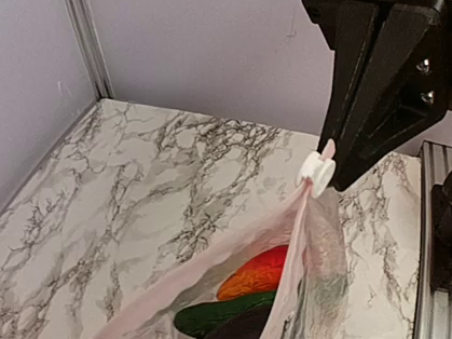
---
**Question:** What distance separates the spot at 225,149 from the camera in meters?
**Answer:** about 0.664m

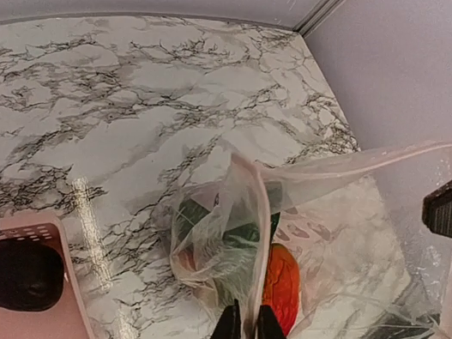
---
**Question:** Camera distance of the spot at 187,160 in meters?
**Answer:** about 0.418m

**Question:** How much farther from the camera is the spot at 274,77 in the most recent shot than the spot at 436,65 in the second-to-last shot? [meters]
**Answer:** 0.448m

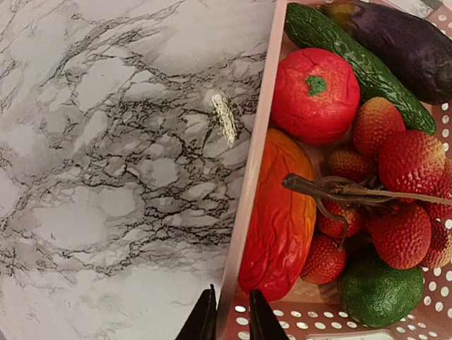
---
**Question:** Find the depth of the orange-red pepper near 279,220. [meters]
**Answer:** about 0.124m

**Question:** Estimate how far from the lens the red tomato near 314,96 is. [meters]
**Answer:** about 0.122m

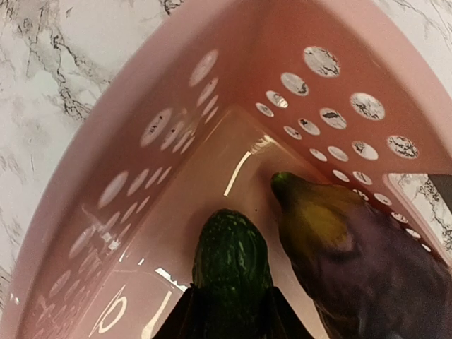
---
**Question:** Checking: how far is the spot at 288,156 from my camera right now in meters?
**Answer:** about 0.115m

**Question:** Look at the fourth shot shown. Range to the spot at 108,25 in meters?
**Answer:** about 0.102m

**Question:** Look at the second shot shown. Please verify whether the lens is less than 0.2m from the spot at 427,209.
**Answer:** yep

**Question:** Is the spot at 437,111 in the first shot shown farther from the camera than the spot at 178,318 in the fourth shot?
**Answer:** yep

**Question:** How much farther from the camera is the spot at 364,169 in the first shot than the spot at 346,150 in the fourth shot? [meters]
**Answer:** 0.067m

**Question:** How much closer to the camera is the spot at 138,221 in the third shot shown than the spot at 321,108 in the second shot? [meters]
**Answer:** 0.443m

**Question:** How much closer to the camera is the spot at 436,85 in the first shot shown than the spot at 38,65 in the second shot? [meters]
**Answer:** 0.218m

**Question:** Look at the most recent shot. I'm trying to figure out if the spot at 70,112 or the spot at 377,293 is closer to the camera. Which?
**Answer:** the spot at 377,293

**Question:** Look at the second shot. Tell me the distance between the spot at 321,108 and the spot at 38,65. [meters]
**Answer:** about 0.564m

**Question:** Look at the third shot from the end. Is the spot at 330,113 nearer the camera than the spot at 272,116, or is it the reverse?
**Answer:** the spot at 272,116

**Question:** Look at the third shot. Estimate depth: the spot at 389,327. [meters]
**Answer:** about 0.131m

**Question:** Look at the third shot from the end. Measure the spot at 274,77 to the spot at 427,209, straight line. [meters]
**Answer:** about 0.511m

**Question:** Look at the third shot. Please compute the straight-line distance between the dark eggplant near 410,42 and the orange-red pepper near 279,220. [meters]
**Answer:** about 0.164m

